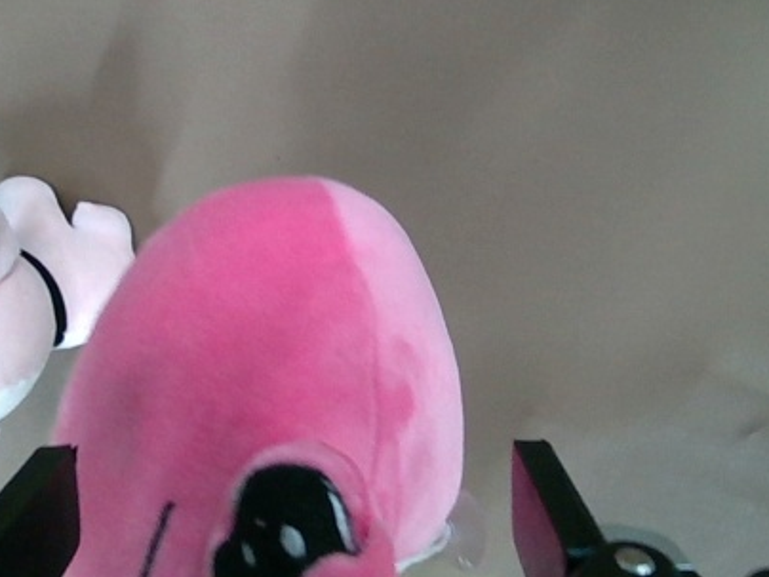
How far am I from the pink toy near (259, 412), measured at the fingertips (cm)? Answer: 2.7 cm, roughly.
